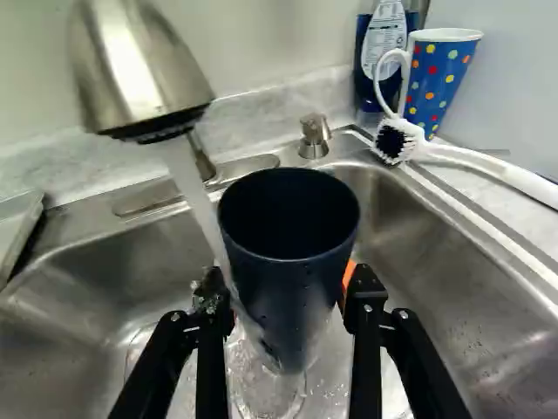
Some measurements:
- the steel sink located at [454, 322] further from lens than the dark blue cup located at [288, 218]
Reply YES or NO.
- YES
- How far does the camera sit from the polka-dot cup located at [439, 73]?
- about 26.7 cm
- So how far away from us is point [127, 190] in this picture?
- about 33.5 cm
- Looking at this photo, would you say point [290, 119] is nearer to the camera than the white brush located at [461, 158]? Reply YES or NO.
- NO
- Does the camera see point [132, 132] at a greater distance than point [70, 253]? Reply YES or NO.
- NO
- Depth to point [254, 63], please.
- about 34.2 cm
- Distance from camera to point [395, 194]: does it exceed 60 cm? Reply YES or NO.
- NO
